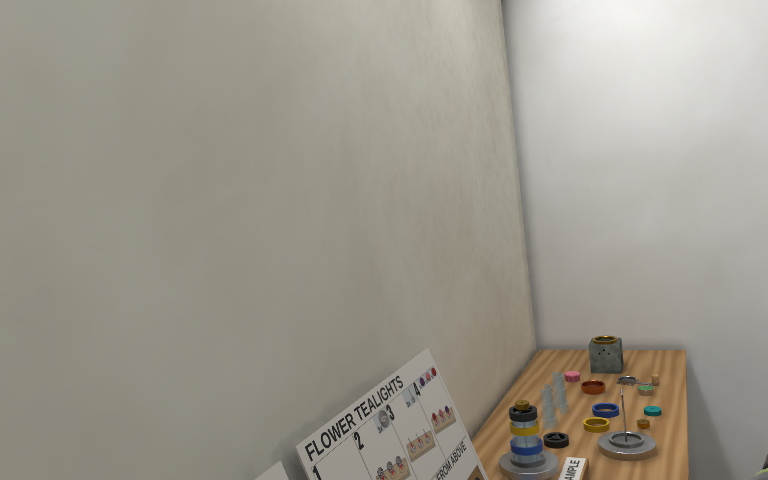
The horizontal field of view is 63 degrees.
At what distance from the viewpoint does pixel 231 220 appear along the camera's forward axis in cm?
72.9

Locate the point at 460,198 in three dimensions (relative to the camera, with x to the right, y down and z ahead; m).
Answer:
(0.181, -0.098, 1.478)

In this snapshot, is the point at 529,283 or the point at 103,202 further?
the point at 529,283

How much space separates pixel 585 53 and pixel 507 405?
1.074 m

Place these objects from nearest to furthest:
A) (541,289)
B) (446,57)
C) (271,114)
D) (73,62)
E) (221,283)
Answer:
(73,62)
(221,283)
(271,114)
(446,57)
(541,289)

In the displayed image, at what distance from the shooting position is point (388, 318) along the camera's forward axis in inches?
42.62

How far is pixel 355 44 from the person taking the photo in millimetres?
1048

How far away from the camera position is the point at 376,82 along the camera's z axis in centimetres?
111.0

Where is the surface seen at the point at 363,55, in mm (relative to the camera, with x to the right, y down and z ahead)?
(-35, -317, 1072)

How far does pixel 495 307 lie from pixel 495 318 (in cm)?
3.0

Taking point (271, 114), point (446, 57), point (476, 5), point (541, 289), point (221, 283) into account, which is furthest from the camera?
point (541, 289)

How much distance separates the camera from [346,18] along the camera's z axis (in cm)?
102.5

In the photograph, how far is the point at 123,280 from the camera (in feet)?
1.915

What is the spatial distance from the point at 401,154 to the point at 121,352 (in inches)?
28.35

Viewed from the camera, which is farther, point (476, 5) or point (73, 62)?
point (476, 5)

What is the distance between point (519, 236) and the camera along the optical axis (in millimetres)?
1967

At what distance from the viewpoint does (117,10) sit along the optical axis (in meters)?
0.601

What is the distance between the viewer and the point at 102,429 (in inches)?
21.71

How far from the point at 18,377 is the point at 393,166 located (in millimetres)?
767

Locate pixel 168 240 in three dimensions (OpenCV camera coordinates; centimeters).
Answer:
(-22.0, 0.1, 63.8)

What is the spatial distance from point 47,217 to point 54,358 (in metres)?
0.117

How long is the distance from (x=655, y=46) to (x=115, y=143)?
65.69 inches
